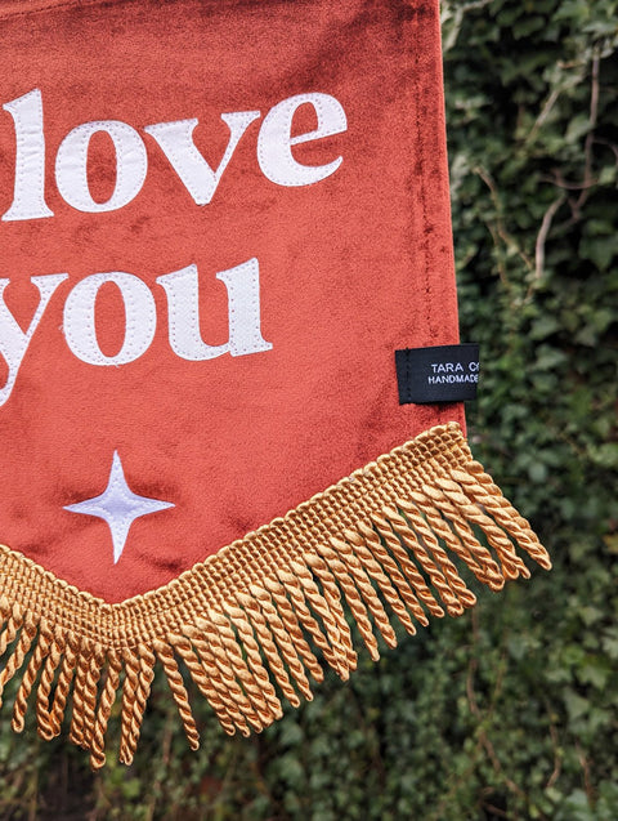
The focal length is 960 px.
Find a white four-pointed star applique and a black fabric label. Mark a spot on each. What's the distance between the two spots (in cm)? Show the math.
White four-pointed star applique: pixel (119, 507), depth ≈ 40.6 cm
Black fabric label: pixel (438, 374), depth ≈ 39.1 cm
Difference across the image ≈ 14.4 cm
Depth difference = 40.6 - 39.1 = 1.5 cm
Distance = √(difference across the image² + depth difference²) = √(14.4² + 1.5²) = 14.5 cm
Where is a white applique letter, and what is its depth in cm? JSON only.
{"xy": [192, 156], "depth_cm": 41.0}
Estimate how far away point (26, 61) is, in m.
0.422
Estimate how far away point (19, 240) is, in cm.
41.9
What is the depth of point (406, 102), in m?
0.397
